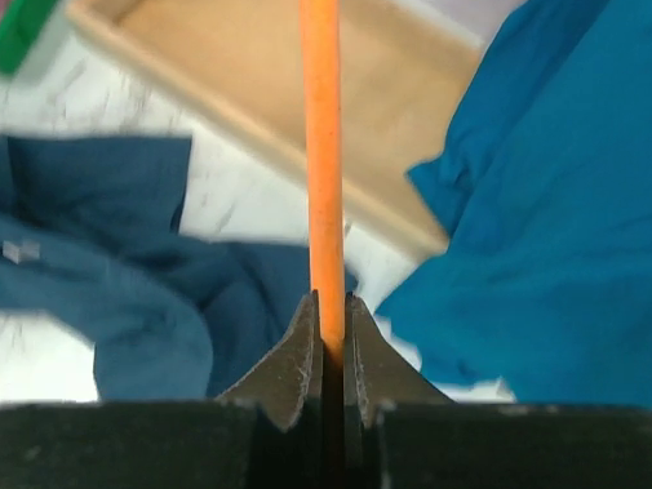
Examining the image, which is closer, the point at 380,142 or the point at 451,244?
the point at 451,244

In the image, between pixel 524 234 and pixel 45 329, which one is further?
pixel 45 329

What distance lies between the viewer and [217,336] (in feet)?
1.566

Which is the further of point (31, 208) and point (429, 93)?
point (429, 93)

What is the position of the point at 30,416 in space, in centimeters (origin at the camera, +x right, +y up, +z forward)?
(-2.0, -1.2, 3.5)

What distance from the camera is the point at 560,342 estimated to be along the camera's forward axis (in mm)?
234

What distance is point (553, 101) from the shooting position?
0.385m

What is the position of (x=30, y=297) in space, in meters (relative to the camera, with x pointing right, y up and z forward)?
(-0.251, -0.045, 0.434)

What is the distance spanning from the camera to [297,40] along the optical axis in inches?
23.87

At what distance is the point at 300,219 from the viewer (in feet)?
1.784

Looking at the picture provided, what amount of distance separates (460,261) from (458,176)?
0.499ft

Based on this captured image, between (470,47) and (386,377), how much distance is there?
55.8 centimetres

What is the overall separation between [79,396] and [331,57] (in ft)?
1.587

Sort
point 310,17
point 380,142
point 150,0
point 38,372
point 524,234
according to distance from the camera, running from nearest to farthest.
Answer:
point 310,17 < point 524,234 < point 38,372 < point 380,142 < point 150,0

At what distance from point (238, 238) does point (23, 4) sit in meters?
0.335

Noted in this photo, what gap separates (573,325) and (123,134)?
19.56 inches

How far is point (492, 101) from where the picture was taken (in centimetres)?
52.8

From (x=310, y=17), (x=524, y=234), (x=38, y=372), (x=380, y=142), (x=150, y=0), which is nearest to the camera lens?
(x=310, y=17)

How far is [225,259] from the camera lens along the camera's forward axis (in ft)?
1.652

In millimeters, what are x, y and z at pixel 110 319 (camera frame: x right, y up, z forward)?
(-176, -61, 416)

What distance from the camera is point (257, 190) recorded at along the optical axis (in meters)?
0.551

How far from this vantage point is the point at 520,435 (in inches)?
1.29

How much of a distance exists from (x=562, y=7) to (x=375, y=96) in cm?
21.9
